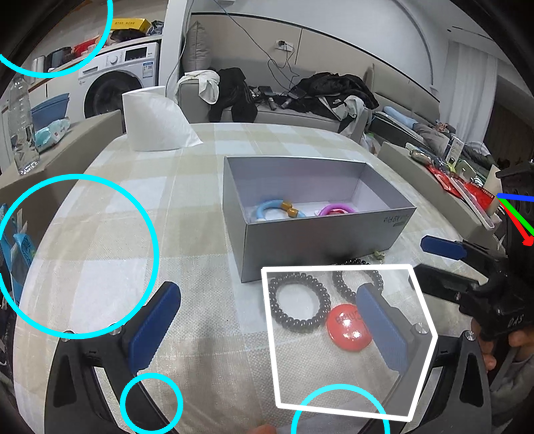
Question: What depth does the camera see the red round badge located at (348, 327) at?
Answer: 13.3 centimetres

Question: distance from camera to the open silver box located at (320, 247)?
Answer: 15.9 centimetres

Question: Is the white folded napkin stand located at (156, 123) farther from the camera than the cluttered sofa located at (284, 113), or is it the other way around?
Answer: the cluttered sofa

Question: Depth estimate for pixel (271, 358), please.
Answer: 11.9 centimetres

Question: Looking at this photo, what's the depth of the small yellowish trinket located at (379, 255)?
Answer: 19.8 centimetres

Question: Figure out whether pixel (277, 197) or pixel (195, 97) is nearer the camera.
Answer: pixel (277, 197)

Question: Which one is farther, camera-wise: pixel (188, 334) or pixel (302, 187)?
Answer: pixel (302, 187)

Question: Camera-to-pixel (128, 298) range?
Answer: 12.9 centimetres

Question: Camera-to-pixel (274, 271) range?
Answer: 16.2 centimetres

